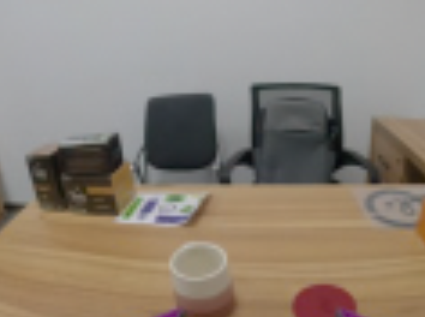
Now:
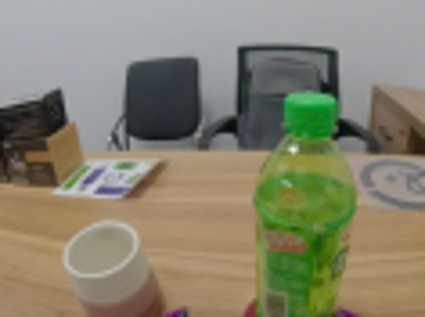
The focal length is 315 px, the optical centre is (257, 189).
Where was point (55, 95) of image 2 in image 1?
[115, 138]
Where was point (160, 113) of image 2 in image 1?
[179, 145]
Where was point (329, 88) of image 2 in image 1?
[334, 122]
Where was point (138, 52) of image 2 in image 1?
[153, 86]
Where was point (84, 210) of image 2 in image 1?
[148, 235]
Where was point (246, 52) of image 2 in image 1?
[259, 90]
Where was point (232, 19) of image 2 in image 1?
[242, 57]
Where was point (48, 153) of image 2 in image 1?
[110, 187]
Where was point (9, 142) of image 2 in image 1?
[68, 176]
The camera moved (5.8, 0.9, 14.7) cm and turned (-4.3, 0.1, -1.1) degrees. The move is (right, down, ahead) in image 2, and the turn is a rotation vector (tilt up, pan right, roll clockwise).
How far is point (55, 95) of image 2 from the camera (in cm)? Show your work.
Same point in image 1: (115, 138)
Lens distortion: too large to triangulate
Estimated depth ≈ 44.8 cm
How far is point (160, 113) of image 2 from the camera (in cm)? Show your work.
Same point in image 1: (179, 145)
Lens distortion: too large to triangulate
Estimated depth ≈ 136.4 cm
